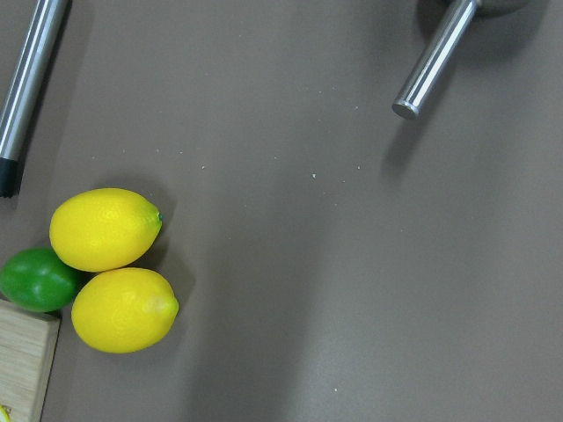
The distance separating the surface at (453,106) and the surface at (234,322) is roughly twenty-five centimetres.
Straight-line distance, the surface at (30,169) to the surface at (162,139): fourteen centimetres.
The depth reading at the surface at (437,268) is thirty-two centimetres.
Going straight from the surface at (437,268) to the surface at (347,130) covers thirteen centimetres.
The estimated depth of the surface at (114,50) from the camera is thirty-eight centimetres.
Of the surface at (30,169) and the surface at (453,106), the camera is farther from the surface at (30,169).
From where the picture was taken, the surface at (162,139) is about thirty-six centimetres away.
